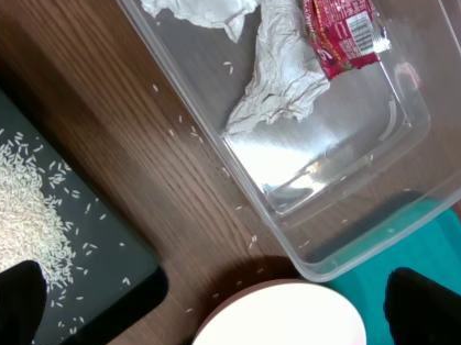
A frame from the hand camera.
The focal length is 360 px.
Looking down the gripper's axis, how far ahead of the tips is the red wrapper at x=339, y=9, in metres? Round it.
0.23
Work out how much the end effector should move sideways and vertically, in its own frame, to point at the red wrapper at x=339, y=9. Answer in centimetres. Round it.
right by 10, up by 5
